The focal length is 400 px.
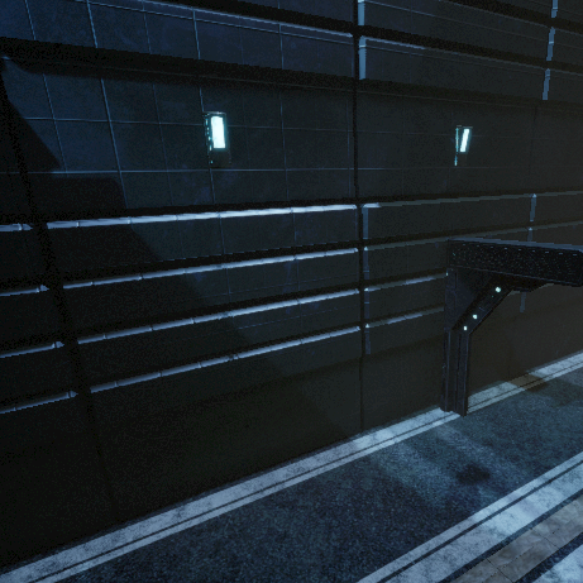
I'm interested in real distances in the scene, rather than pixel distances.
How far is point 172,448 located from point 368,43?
29.9 feet

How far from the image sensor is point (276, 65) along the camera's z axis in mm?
7869

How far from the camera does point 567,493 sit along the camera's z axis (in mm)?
7544

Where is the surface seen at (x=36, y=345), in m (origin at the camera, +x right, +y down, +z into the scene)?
(-4.14, 0.94, 7.02)

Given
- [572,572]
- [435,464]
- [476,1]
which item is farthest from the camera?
[476,1]

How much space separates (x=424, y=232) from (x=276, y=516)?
289 inches

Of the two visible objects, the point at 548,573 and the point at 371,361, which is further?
the point at 371,361

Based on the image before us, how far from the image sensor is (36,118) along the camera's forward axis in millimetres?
6746

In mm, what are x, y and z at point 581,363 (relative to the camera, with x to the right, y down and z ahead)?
(10479, 2604, 13458)

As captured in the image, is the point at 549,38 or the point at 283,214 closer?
the point at 283,214

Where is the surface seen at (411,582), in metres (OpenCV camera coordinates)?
(1.98, 4.81, 6.04)

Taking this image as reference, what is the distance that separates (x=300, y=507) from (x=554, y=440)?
664 cm

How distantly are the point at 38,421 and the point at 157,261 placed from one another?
3.37 metres

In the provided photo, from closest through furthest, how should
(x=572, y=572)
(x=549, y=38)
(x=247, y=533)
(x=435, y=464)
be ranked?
(x=572, y=572)
(x=247, y=533)
(x=435, y=464)
(x=549, y=38)

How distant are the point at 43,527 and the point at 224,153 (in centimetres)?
771

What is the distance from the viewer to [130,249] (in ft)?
24.0

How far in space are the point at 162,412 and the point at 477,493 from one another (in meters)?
6.75

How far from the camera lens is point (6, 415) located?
6.92 metres

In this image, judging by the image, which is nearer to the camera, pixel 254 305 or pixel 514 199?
pixel 254 305

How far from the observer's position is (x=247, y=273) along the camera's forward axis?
27.0 ft

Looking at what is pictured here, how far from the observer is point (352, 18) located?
328 inches

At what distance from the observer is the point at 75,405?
7.31 metres

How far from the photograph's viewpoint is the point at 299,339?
29.7 ft
